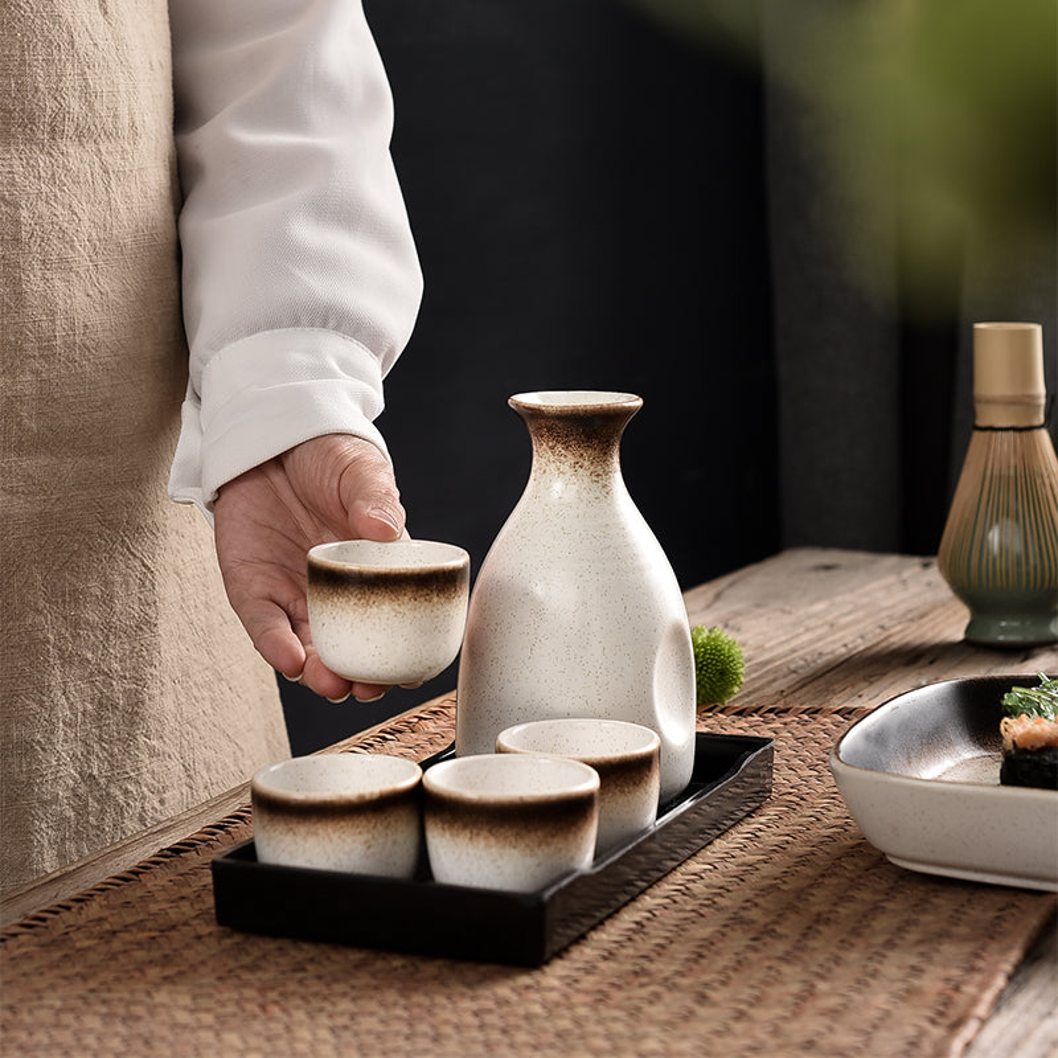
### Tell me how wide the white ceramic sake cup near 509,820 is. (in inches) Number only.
2.1

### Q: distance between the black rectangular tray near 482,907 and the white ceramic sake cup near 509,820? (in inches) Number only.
1.1

